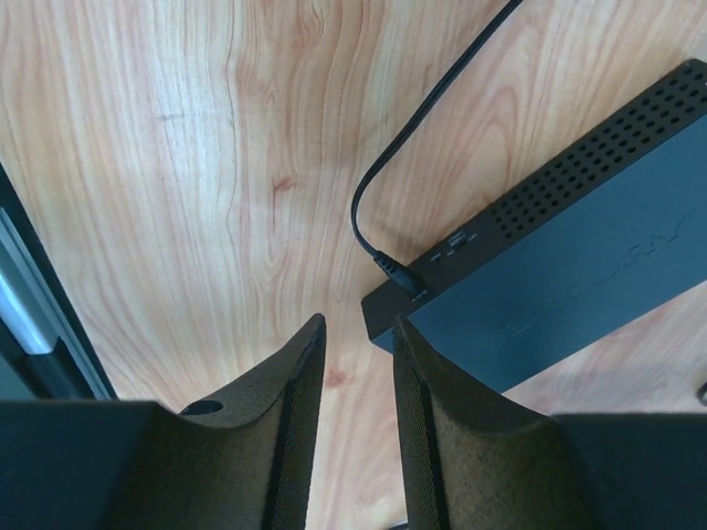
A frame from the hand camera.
Depth reading at the plug at column 396, row 273 (inches)? Digits only.
6.8
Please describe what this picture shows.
The picture shows dark gripper fingers above a light wood-grain surface, on which rests a dark rectangular device with rows of small holes and a cable plugged into one end.
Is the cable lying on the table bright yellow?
No, the cable is black.
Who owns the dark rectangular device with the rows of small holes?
The owner of the device cannot be determined from the photo.
